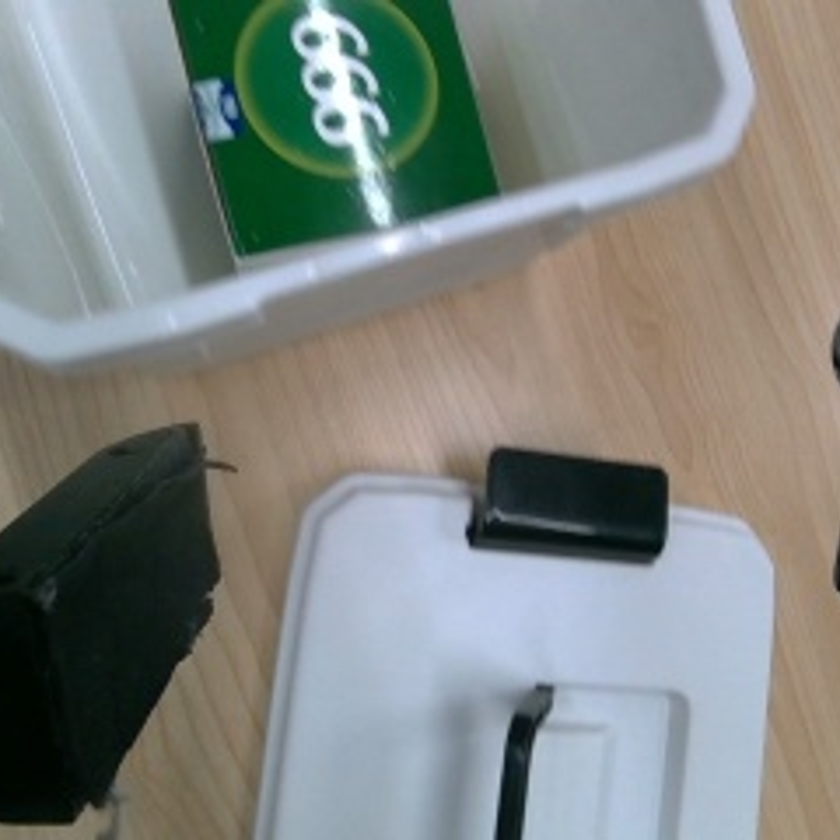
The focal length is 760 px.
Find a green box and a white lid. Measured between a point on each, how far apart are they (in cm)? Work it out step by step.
Green box: at (334, 96), depth ≈ 20.2 cm
White lid: at (432, 624), depth ≈ 28.0 cm
Gap across the image ≈ 16.3 cm
Depth gap = 28.0 - 20.2 = 7.8 cm
Total distance = √(gap across the image² + depth gap²) = √(16.3² + 7.8²) = 18.1 cm
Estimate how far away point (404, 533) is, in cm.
27.8
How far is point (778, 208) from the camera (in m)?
0.323
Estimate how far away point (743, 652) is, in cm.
30.3
